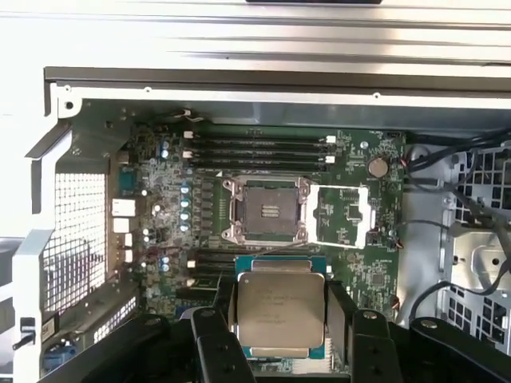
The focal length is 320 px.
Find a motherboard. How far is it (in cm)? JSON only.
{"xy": [226, 191], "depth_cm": 34.4}
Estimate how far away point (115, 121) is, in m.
0.27
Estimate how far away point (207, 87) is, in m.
0.19
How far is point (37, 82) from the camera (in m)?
0.19
